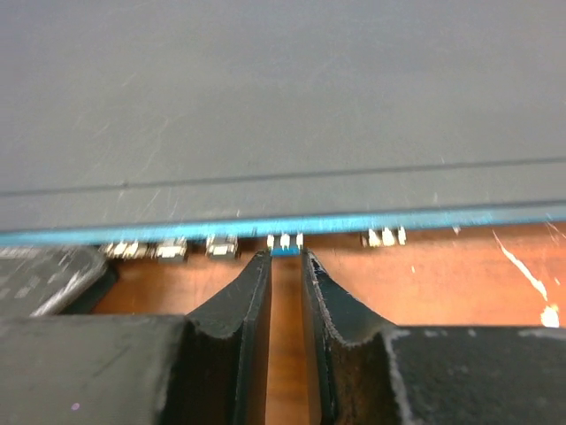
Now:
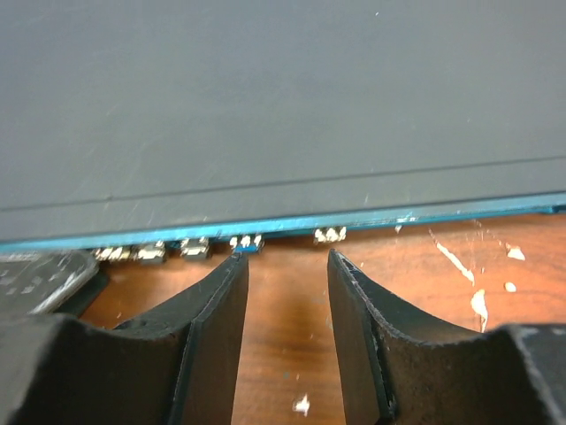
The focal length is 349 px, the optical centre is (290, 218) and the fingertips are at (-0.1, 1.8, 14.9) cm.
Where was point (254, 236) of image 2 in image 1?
[295, 235]
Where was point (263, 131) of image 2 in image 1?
[311, 110]
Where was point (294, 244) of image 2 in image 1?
[334, 244]
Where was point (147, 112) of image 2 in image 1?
[171, 83]
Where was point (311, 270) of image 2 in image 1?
[353, 274]
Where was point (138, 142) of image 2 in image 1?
[160, 119]
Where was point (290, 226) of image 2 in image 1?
[341, 225]
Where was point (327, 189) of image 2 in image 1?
[387, 183]
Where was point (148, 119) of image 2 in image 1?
[171, 92]
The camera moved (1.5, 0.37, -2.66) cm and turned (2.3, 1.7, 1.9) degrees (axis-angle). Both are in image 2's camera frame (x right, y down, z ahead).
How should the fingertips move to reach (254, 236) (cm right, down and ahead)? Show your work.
Same point in image 1: (295, 235)
Lens distortion: small
With the camera's turn undone = (295, 235) rotated by (-2.3, -1.7, -1.9) degrees = (285, 249)
Parallax in x = 285 − 254 = 31 px
Pixels from centre = 285 − 290 = -5 px
Depth = (focal length × move right − pixels from centre × move ahead) / parallax = (349 × 1.5 − (-5) × (-2.66)) / 31 = (523.5 − 13.3) / 31 = 510.2 / 31 = 16.5 cm
Right of the camera = (x − centre x) × depth / focal length = (254 − 290) × 16.5 / 349 = -1.7 cm
Down from the camera = (y − centre y) × depth / focal length = (236 − 218) × 16.5 / 349 = 0.9 cm
Offset = (right, down, depth) − fingertips = (-1.7, 0.9, 16.5) − (-0.1, 1.8, 14.9) = (-1.6, -0.9, 1.6) cm
If I closed now, would that point be between the fingertips? no
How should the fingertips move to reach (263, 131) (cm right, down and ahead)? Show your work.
Same point in image 1: (311, 110)
Lens distortion: small
With the camera's turn undone = (311, 110) rotated by (-2.3, -1.7, -1.9) degrees = (297, 125)
Parallax in x = 297 − 263 = 34 px
Pixels from centre = 297 − 290 = 7 px
Depth = (focal length × move right − pixels from centre × move ahead) / parallax = (349 × 1.5 − 7 × (-2.66)) / 34 = (523.5 − (-18.62)) / 34 = 542.12 / 34 = 15.9 cm
Right of the camera = (x − centre x) × depth / focal length = (263 − 290) × 15.9 / 349 = -1.2 cm
Down from the camera = (y − centre y) × depth / focal length = (131 − 218) × 15.9 / 349 = -4.0 cm
Offset = (right, down, depth) − fingertips = (-1.2, -4.0, 15.9) − (-0.1, 1.8, 14.9) = (-1.1, -5.8, 1.0) cm
If I closed now, would that point be between the fingertips? no
